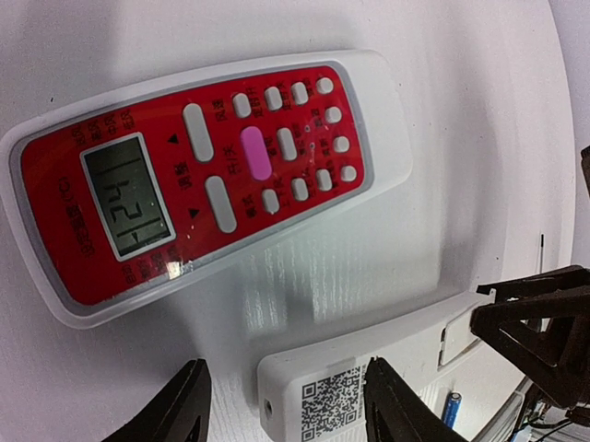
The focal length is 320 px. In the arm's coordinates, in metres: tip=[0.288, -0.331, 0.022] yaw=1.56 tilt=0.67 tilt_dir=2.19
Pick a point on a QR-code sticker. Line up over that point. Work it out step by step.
QR-code sticker: at (330, 414)
Going straight down, the gripper lands at: (285, 377)
Offset right in the image ≈ 0.014 m
Offset up in the image ≈ -0.019 m
Image right, in the arm's axes = (cos(yaw), sin(yaw)) = (cos(1.56), sin(1.56)) = (0.011, 1.000)
Image up, in the arm's axes = (-sin(yaw), cos(yaw)) = (-1.000, 0.011)
Move = offset right × image right + offset up × image up = 0.014 × (0.011, 1.000) + (-0.019) × (-1.000, 0.011) = (0.019, 0.014) m
Goal = tip + move = (0.288, -0.331) + (0.019, 0.014) = (0.307, -0.317) m
Length of the move = √(0.019² + 0.014²) = 0.024 m
Lined up before the move (within 0.02 m)? 0.024 ≥ 0.02, so no
